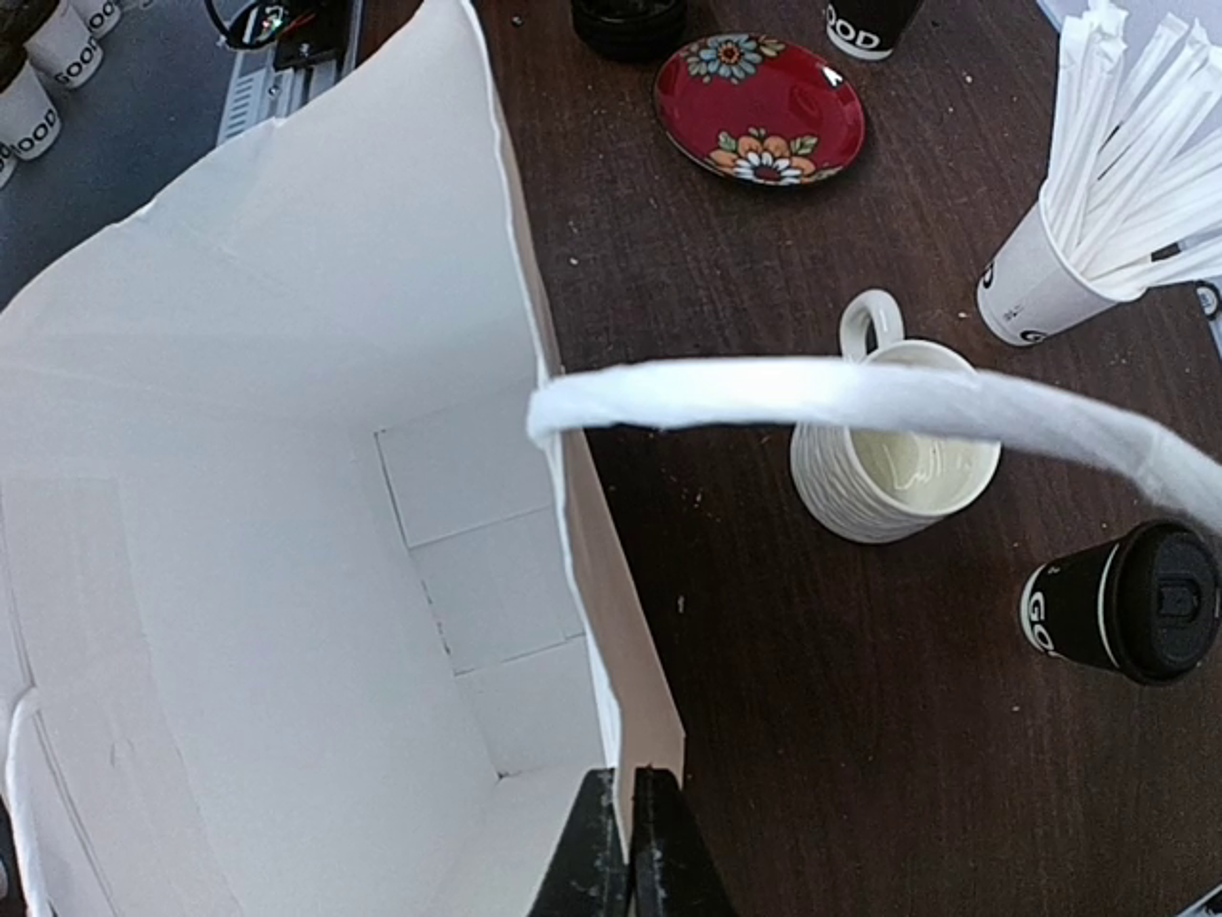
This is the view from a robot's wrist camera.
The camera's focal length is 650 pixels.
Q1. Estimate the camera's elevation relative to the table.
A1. around 0.369 m

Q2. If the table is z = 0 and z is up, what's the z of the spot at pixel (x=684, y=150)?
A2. around 0.016 m

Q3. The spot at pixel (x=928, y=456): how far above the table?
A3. around 0.017 m

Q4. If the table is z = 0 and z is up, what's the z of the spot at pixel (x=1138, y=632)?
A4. around 0.119 m

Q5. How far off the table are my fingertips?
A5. around 0.267 m

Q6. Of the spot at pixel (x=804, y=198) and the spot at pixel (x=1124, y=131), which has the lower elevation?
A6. the spot at pixel (x=804, y=198)

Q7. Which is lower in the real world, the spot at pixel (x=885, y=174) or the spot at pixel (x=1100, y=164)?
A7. the spot at pixel (x=885, y=174)

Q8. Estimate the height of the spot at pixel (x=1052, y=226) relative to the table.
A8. around 0.106 m

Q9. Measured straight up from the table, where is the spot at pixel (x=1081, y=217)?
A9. around 0.114 m

